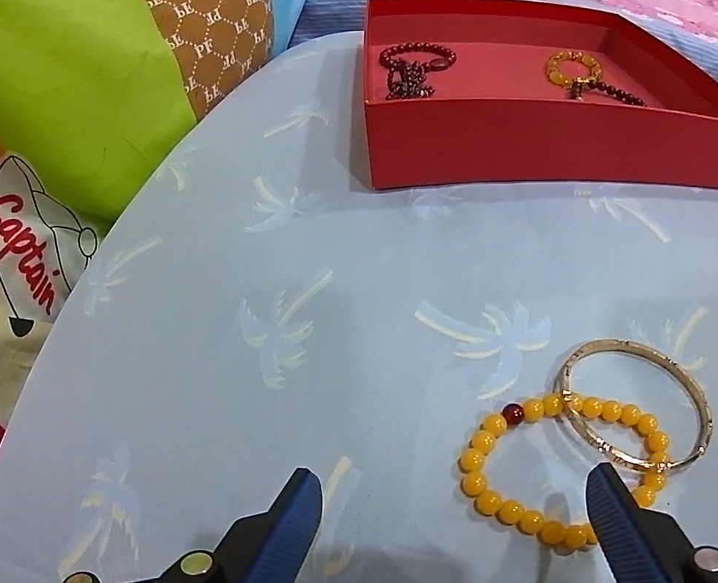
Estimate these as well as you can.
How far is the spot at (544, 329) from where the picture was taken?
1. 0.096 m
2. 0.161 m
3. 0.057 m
2
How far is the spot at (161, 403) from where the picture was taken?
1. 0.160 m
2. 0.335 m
1
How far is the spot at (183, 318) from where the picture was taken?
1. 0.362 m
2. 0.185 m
2
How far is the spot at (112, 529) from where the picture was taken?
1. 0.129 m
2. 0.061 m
1
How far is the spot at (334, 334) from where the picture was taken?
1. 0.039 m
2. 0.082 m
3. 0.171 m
3
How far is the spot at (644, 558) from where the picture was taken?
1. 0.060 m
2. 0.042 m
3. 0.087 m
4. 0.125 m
1
